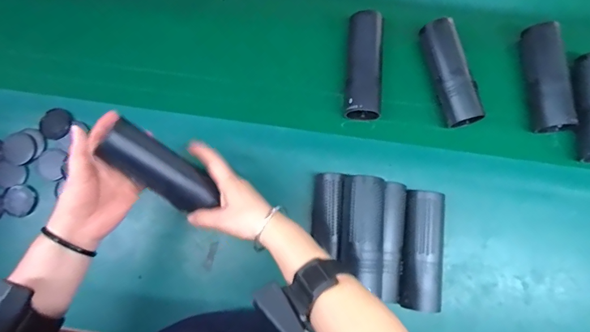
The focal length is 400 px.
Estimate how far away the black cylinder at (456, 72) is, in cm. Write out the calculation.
Opposite edges: (434, 20), (468, 123)
Real size ≈ 16.6 cm
Apparent size = √((468 - 434)² + (123 - 20)²) = 108 px
Depth = focal length × real size / apparent size = 400 × 16.6 / 108 = 61.5 cm
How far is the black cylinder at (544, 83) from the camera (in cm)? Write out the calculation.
Opposite edges: (537, 24), (556, 131)
Real size ≈ 16.3 cm
Apparent size = √((556 - 537)² + (131 - 24)²) = 109 px
Depth = focal length × real size / apparent size = 400 × 16.3 / 109 = 59.8 cm
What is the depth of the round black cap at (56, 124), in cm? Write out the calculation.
Opposite edges: (39, 124), (71, 124)
Real size ≈ 5.2 cm
Apparent size = 71 - 39 = 32 px
Depth = focal length × real size / apparent size = 400 × 5.2 / 32 = 65.0 cm
